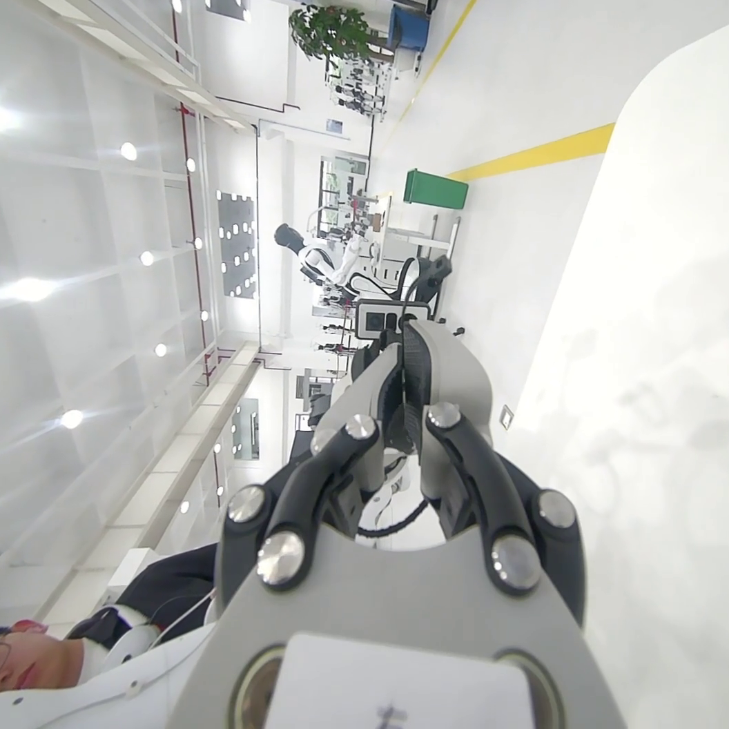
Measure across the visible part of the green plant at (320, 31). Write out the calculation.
Real size ≈ 110.7 cm
Edge pixels: (291, 31), (373, 31)
Size in pixels = 373 − 291 = 82 px
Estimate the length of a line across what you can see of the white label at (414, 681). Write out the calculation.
Real size ≈ 3.5 cm
Edge pixels: (277, 681), (526, 681)
Size in pixels = 526 − 277 = 249 px
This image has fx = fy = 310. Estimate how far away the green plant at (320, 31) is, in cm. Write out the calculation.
Distance = focal length × real size ÷ size in pixels = 310 × 110.7 ÷ 82 = 418.5 cm
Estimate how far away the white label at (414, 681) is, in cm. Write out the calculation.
Distance = focal length × real size ÷ size in pixels = 310 × 3.5 ÷ 249 = 4.4 cm
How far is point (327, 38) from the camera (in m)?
4.21
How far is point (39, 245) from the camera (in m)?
3.56
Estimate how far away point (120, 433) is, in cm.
483.7
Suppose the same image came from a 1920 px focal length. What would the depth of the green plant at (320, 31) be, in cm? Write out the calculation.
Distance = focal length × real size ÷ size in pixels = 1920 × 110.7 ÷ 82 = 2592.0 cm
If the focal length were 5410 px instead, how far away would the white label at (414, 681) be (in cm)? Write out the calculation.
Distance = focal length × real size ÷ size in pixels = 5410 × 3.5 ÷ 249 = 76.0 cm
